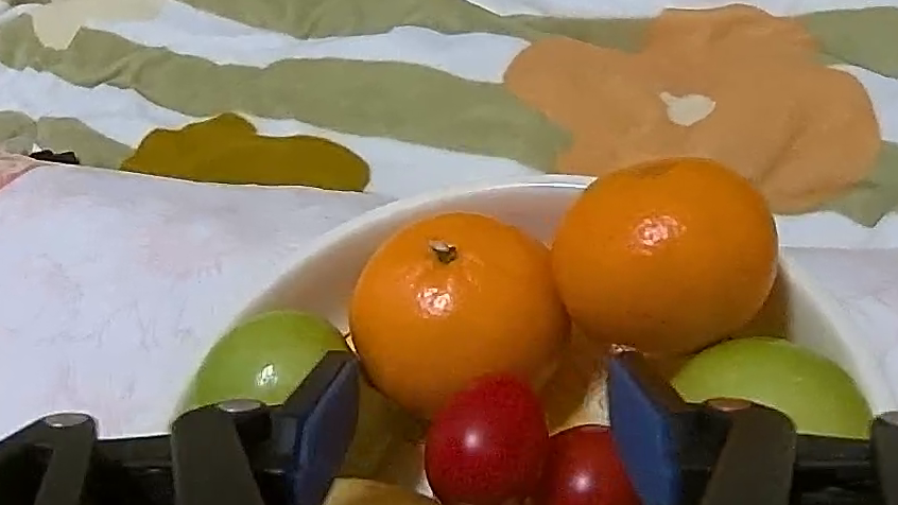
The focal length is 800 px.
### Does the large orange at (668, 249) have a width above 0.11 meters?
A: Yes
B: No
B

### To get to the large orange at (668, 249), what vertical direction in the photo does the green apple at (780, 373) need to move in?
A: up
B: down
A

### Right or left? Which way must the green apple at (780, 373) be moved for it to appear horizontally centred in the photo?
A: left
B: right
A

